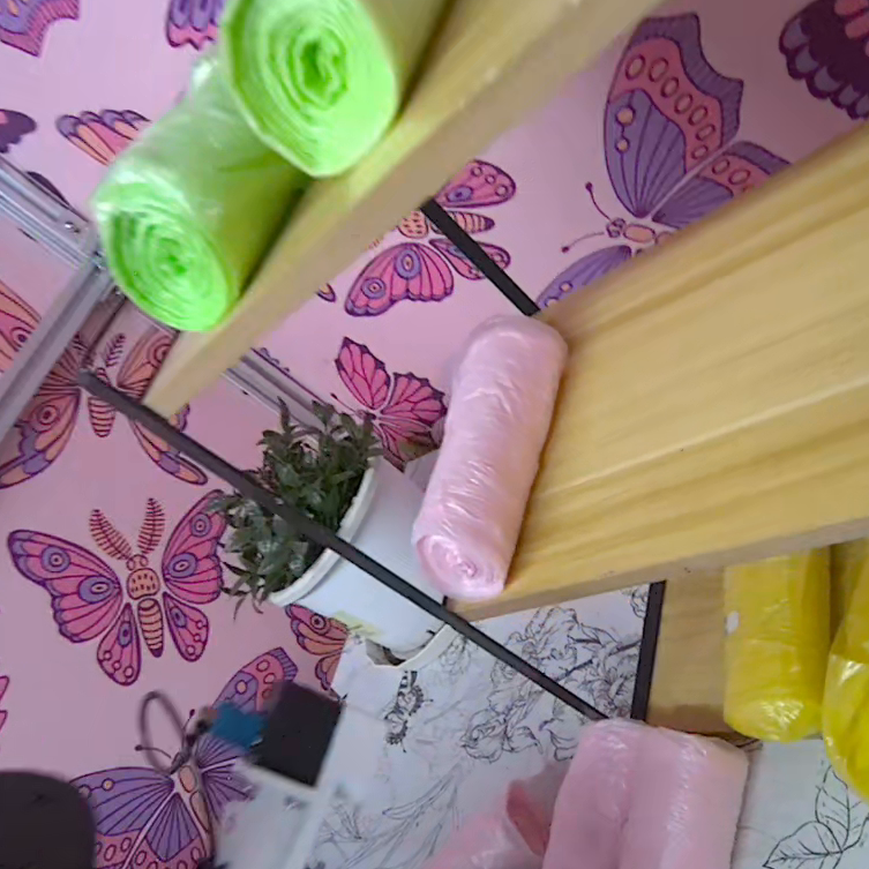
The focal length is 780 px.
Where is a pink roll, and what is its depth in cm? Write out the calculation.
Position in the image: (510, 365)
Opposite edges: (451, 595), (522, 317)
Apparent size = √((522 - 451)² + (595 - 317)²) = 287 px
True size ≈ 13.9 cm
Distance = focal length · true size / apparent size = 780 · 13.9 / 287 = 37.8 cm
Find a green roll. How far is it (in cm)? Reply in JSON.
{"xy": [332, 13], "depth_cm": 19.6}
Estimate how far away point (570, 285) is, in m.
0.717
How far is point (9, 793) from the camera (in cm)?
22.5
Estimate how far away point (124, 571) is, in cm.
77.6
